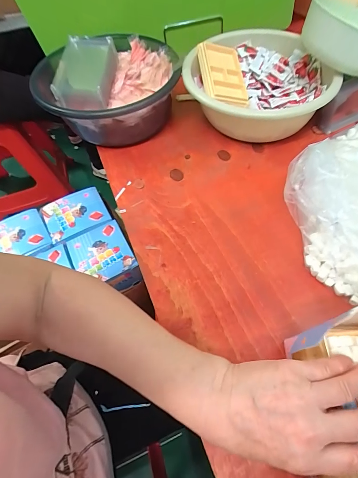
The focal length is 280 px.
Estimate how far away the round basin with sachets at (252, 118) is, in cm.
54.4
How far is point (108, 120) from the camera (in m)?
0.487
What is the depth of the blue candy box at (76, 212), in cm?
79.1
